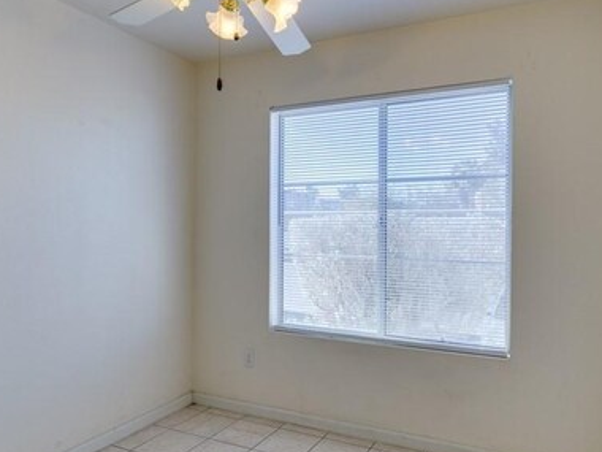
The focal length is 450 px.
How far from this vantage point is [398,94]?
2.69 m

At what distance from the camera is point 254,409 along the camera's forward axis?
3192mm

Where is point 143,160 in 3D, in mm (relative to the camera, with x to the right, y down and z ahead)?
(-1034, -432, 3093)

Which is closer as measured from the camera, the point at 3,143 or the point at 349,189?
the point at 3,143

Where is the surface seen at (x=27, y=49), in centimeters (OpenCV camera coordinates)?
(-139, -90, 242)

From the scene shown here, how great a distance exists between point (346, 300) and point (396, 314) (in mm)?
351

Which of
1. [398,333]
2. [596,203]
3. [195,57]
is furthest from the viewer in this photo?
[195,57]

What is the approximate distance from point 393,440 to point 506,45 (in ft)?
7.73

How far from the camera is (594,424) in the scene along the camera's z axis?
2.19 m

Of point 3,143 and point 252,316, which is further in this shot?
point 252,316

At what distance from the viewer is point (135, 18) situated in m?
1.92

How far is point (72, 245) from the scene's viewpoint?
2644 millimetres

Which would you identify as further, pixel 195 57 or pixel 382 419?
pixel 195 57

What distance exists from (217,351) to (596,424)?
240cm

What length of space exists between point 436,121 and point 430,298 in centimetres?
106

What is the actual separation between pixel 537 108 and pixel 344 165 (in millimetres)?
1185

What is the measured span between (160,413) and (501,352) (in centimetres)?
229

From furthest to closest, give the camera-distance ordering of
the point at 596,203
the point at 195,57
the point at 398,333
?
the point at 195,57
the point at 398,333
the point at 596,203

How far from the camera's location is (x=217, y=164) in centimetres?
337

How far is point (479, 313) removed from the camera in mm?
2499

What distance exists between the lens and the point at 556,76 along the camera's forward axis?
2268mm

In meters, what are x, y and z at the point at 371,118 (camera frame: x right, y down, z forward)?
(0.46, -0.69, 2.86)

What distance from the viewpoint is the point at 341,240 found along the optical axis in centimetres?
296
